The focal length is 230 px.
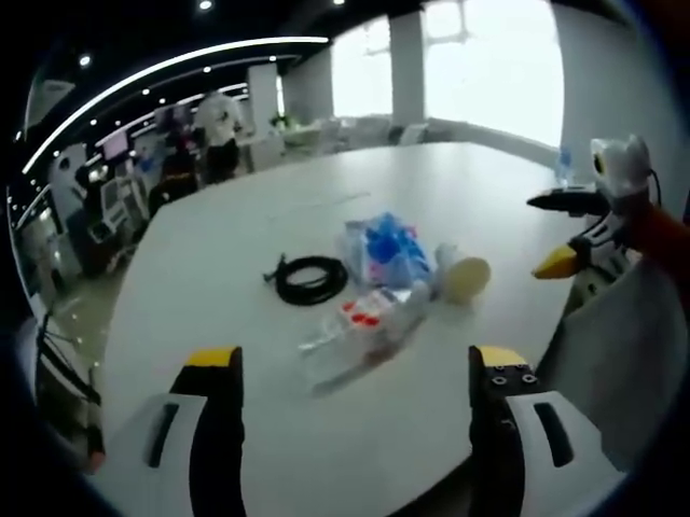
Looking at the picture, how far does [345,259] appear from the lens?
392 millimetres

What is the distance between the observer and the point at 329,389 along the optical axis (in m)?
0.21

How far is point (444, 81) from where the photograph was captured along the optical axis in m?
2.05

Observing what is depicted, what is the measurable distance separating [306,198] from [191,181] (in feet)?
6.97

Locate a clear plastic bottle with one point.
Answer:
[361, 329]

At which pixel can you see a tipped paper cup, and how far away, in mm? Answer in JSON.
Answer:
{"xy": [464, 277], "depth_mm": 284}

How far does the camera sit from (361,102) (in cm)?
340.4

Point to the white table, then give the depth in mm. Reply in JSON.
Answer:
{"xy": [248, 226], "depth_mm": 525}

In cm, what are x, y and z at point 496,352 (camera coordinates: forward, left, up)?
(8.8, -6.9, -4.9)

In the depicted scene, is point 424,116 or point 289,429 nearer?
point 289,429

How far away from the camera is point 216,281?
1.175 feet

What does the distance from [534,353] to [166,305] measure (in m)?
0.59

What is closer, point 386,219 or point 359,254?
point 359,254

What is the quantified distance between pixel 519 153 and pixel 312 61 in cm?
476.0

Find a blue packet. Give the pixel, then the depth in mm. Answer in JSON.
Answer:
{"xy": [386, 250], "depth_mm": 338}

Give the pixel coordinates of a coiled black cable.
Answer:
[311, 280]

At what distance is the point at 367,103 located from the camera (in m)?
3.32

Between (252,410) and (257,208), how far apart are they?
552 mm

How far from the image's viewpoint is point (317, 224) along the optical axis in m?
0.51

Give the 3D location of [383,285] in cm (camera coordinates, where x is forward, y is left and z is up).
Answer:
(30.6, -3.9, -4.6)

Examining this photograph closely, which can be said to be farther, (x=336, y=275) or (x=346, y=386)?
(x=336, y=275)

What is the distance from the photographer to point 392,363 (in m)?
0.23

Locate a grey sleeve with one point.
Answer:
(636, 355)
